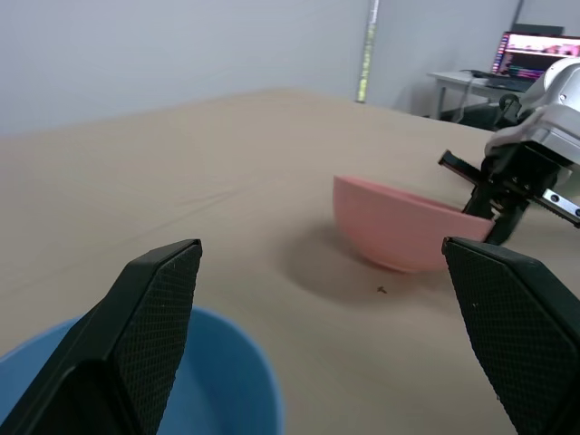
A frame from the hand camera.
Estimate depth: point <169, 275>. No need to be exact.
8 centimetres

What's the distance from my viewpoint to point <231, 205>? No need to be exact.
40 centimetres

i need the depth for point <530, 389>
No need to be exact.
7 centimetres

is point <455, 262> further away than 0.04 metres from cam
yes

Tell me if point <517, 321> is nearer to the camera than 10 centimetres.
yes

